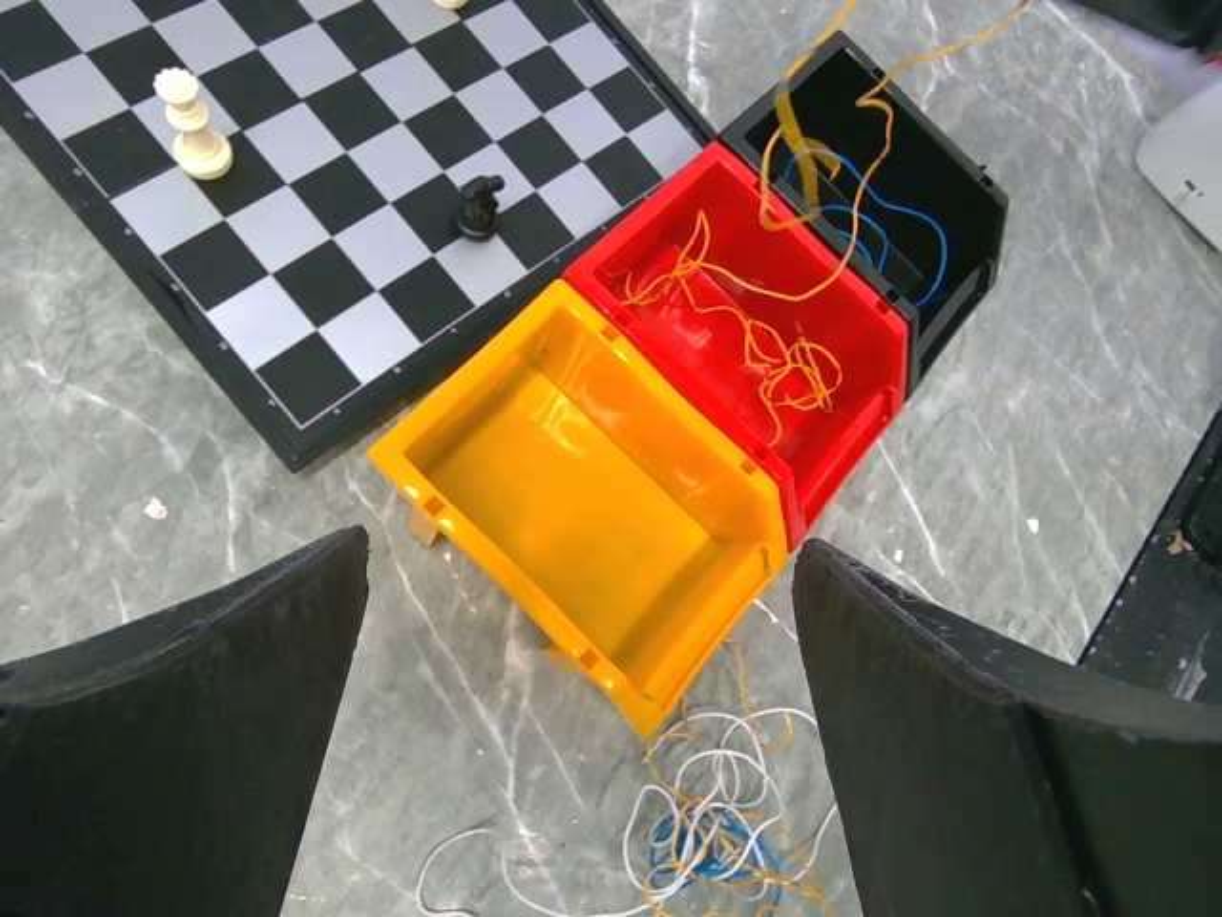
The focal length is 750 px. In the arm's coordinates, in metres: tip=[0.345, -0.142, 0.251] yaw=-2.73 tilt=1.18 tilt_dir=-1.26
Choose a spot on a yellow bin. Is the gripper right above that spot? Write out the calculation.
Yellow bin: at (631, 526)
Spot straight below the gripper: (477, 630)
Offset right in the picture ≈ 0.078 m
Offset up in the picture ≈ 0.058 m
Picture right, in the arm's axes = (cos(yaw), sin(yaw)) = (cos(-2.73), sin(-2.73)) = (-0.916, -0.400)
Picture up, in the arm's axes = (-sin(yaw), cos(yaw)) = (0.400, -0.916)
Move = offset right × picture right + offset up × picture up = 0.078 × (-0.916, -0.400) + 0.058 × (0.400, -0.916) = (-0.048, -0.084) m
Goal = tip + move = (0.345, -0.142) + (-0.048, -0.084) = (0.297, -0.226) m
Length of the move = √((-0.048)² + (-0.084)²) = 0.097 m
Lined up (within 0.02 m)? 0.097 ≥ 0.02, so no
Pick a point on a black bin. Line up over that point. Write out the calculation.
Black bin: at (927, 176)
Spot straight below the gripper: (477, 630)
Offset right in the picture ≈ 0.245 m
Offset up in the picture ≈ 0.272 m
Picture right, in the arm's axes = (cos(yaw), sin(yaw)) = (cos(-2.73), sin(-2.73)) = (-0.916, -0.400)
Picture up, in the arm's axes = (-sin(yaw), cos(yaw)) = (0.400, -0.916)
Move = offset right × picture right + offset up × picture up = 0.245 × (-0.916, -0.400) + 0.272 × (0.400, -0.916) = (-0.116, -0.347) m
Goal = tip + move = (0.345, -0.142) + (-0.116, -0.347) = (0.229, -0.489) m
Length of the move = √((-0.116)² + (-0.347)²) = 0.366 m
Lined up before the move (within 0.02 m)? 0.366 ≥ 0.02, so no
